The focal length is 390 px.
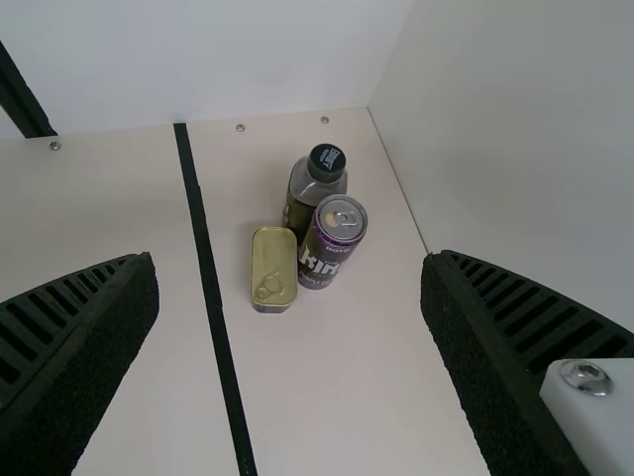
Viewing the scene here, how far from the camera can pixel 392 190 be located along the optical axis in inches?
24.25

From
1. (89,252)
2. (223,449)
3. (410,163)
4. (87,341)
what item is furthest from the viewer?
(410,163)

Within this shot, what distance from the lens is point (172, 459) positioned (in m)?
0.407

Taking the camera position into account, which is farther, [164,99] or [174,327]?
[164,99]

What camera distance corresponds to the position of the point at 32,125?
0.515 metres

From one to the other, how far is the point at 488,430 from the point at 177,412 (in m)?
0.428

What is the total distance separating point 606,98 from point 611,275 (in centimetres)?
14.6

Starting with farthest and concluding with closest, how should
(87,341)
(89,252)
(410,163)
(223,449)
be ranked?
(410,163), (89,252), (223,449), (87,341)

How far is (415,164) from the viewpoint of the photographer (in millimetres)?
575

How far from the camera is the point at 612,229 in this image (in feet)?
1.055

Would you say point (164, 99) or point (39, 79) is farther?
point (164, 99)

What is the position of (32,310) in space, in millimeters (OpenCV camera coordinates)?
(-57, 15, 76)

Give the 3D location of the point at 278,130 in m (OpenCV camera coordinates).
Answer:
(-0.062, -0.170, 0.621)

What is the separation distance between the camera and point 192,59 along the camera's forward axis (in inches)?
19.52

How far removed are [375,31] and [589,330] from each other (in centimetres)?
55.3

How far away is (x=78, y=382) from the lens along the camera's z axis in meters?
0.071

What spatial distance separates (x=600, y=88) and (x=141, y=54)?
47.9cm

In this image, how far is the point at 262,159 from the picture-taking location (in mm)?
590

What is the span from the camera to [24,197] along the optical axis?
49.5cm

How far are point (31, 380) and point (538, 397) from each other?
0.084 meters

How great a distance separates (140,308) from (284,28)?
19.10 inches

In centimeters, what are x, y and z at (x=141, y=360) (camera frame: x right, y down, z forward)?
(-20.1, 14.0, 44.1)

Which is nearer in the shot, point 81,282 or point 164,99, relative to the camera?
point 81,282
